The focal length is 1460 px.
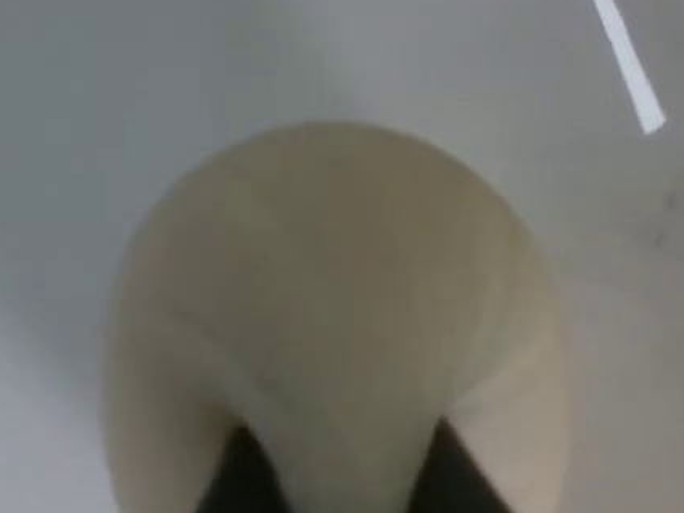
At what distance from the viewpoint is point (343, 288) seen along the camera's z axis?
0.121 m

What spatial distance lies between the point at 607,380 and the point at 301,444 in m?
0.061

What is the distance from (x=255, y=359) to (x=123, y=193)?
63mm

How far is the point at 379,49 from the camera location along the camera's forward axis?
0.560 feet

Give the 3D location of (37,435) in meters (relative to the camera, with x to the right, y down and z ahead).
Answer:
(-0.037, 0.022, 0.179)

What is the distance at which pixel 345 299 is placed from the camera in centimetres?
12.1

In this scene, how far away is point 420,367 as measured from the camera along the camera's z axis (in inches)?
4.69

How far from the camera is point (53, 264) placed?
0.178 metres

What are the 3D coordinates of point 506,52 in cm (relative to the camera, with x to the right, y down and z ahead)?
(1.9, -2.3, 16.6)

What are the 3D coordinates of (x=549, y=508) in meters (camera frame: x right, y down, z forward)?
(0.018, 0.022, 0.131)

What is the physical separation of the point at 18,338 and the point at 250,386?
6.8 centimetres

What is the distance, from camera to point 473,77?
0.551ft

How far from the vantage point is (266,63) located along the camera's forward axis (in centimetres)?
17.4

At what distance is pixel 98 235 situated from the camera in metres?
0.177

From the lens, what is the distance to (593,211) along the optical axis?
0.165 metres
